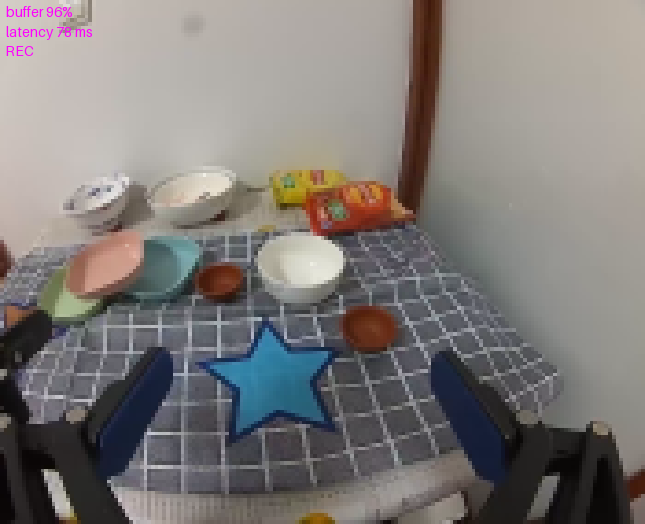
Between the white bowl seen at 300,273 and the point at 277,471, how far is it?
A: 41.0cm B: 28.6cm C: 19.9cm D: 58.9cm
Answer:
B
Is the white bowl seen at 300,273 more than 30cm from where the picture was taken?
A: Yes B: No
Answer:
A
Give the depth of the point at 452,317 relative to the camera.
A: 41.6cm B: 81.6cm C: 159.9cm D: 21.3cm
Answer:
A
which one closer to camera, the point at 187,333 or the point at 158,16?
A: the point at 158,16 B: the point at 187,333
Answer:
B
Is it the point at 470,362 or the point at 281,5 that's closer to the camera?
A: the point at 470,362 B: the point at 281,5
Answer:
A
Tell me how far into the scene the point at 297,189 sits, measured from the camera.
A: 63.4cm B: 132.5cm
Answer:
A
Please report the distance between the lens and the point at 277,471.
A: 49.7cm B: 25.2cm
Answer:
B
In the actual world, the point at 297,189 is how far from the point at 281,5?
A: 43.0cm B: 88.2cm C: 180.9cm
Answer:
A
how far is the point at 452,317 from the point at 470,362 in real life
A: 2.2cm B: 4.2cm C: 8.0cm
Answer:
C
